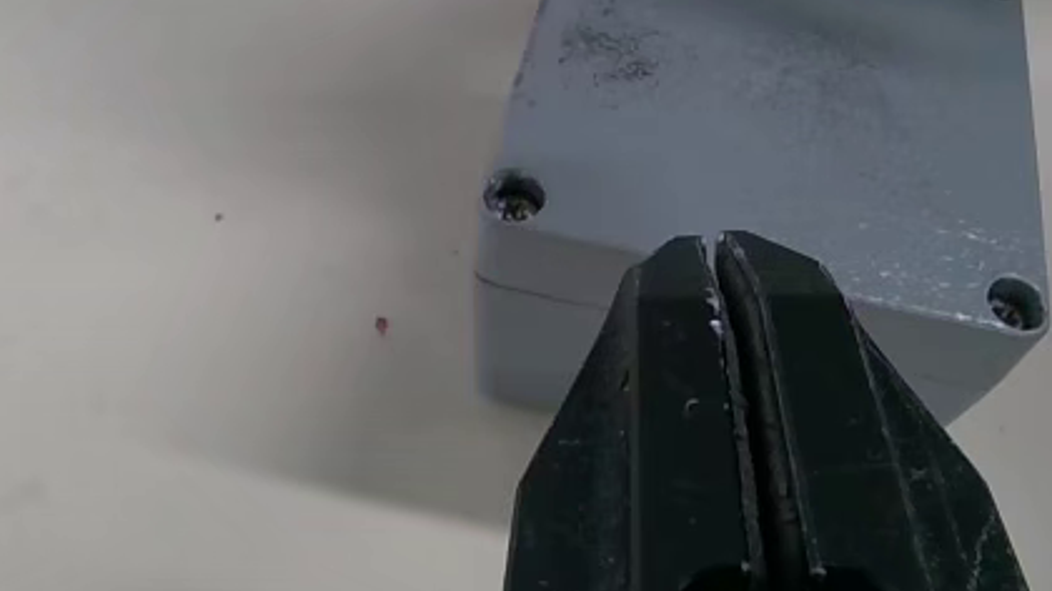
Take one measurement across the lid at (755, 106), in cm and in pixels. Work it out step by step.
True span ≈ 7.0 cm
Opposite edges: (513, 88), (1030, 127)
Span in the image = √((1030 − 513)² + (127 − 88)²) = 518 px
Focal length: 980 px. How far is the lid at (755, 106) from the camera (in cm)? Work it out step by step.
Depth = focal length × true span / span in the image = 980 × 7.0 / 518 = 13.2 cm
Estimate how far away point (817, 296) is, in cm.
7.5
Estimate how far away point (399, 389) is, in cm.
14.7
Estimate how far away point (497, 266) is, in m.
0.121
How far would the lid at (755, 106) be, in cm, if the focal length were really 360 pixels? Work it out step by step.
Depth = focal length × true span / span in the image = 360 × 7.0 / 518 = 4.9 cm
